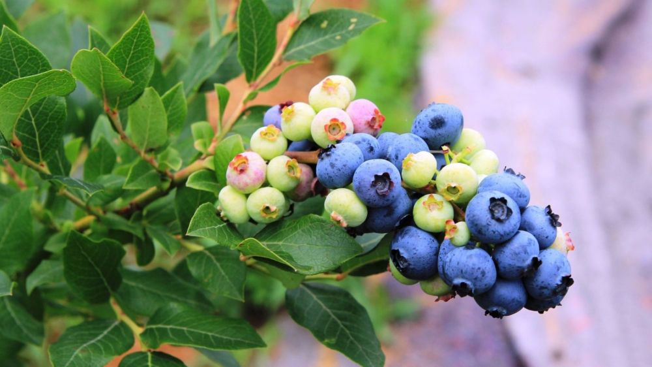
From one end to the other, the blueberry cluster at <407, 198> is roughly 9.4 cm.
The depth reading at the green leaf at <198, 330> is 26.3 cm.
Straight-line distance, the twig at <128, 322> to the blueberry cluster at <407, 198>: 12.4 cm.
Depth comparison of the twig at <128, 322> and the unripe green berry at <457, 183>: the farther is the twig.
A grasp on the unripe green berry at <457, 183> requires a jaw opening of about 1.2 cm.
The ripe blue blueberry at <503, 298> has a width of 1.3 cm.
